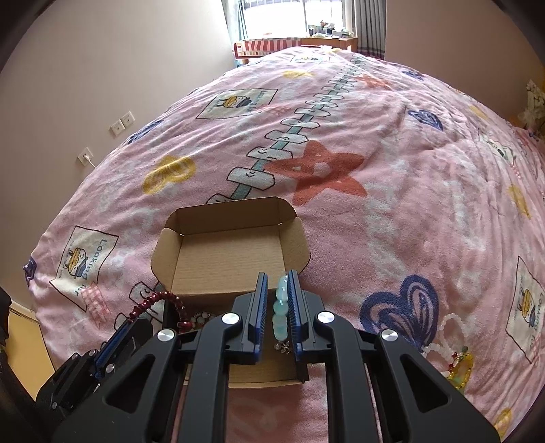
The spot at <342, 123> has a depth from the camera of 41.2cm.
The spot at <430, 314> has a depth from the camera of 19.8cm.
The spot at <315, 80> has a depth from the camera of 56.4cm.
